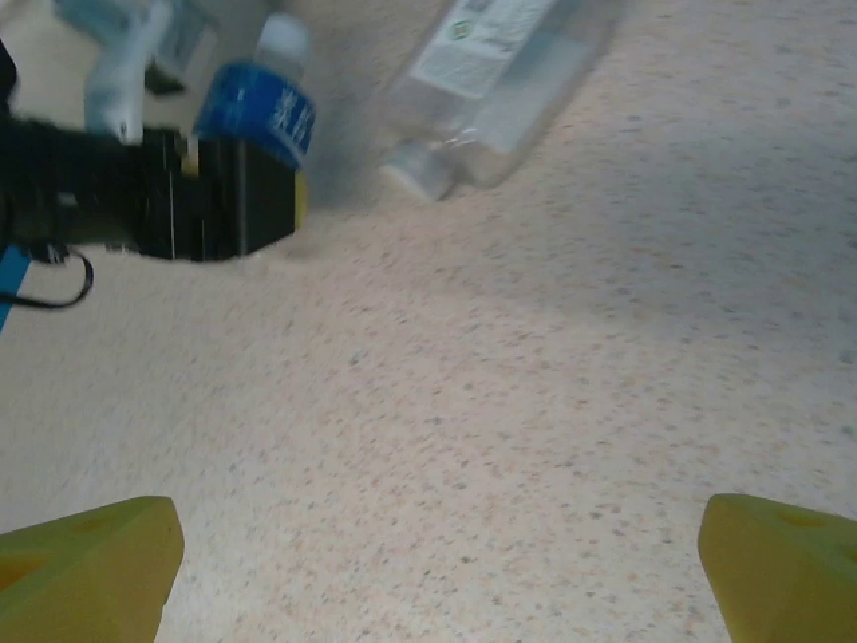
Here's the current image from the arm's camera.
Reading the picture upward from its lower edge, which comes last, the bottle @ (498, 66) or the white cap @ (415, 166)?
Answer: the bottle
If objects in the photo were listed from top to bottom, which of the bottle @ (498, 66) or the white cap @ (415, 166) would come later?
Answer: the white cap
